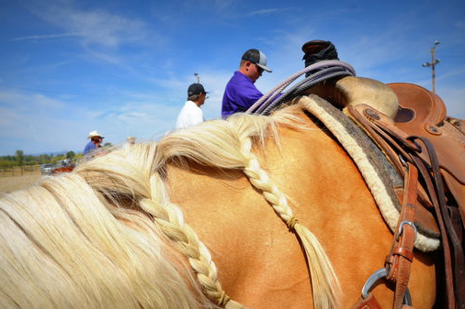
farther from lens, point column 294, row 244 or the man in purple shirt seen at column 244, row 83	The man in purple shirt seen at column 244, row 83
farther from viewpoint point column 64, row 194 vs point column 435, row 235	Point column 435, row 235
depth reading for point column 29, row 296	0.95 metres
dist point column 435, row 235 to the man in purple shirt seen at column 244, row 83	2.23 metres
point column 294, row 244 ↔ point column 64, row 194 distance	0.80 metres
